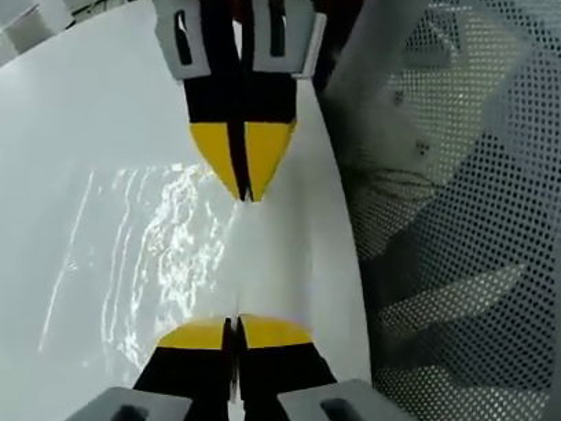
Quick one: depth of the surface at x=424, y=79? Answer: Looks like 15.5 cm.
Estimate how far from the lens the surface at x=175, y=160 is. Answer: Roughly 23.1 cm from the viewpoint.
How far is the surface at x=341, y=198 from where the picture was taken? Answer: 20.2 cm from the camera.
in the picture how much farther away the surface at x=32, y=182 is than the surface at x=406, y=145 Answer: About 5.9 cm further away.
